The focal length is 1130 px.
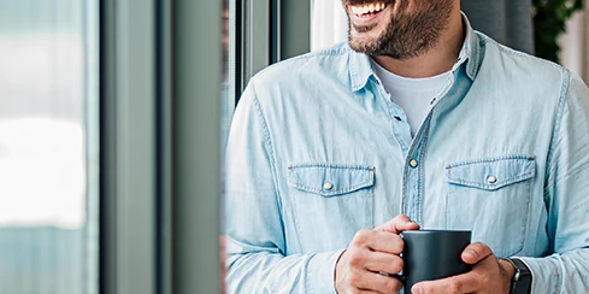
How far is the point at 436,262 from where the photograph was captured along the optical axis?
1.19m

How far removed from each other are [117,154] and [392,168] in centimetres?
45

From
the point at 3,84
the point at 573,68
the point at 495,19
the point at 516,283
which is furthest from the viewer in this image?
the point at 573,68

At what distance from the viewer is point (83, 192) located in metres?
0.96

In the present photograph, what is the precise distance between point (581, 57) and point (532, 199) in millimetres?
3910

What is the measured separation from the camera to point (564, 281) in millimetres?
1283

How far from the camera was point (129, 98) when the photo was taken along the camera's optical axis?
3.23ft

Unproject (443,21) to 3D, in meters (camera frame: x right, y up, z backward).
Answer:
(0.19, 0.16, -1.41)

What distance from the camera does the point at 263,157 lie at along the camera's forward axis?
1380mm

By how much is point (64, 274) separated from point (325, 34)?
1335 mm

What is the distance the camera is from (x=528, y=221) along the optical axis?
1366mm

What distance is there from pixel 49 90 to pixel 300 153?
1.68ft

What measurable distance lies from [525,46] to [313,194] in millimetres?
1704

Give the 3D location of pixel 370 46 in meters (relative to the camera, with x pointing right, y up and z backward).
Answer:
(0.09, 0.12, -1.36)

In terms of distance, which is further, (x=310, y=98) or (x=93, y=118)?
(x=310, y=98)

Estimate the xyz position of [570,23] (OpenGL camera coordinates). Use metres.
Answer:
(1.29, 0.58, -5.22)

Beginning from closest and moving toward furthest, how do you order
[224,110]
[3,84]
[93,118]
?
[3,84], [93,118], [224,110]

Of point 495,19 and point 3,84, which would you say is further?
point 495,19

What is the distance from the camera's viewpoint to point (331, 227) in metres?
1.35

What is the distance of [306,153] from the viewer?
1357 mm

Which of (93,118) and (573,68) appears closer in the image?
(93,118)

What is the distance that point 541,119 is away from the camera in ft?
4.49

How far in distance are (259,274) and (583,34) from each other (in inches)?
161
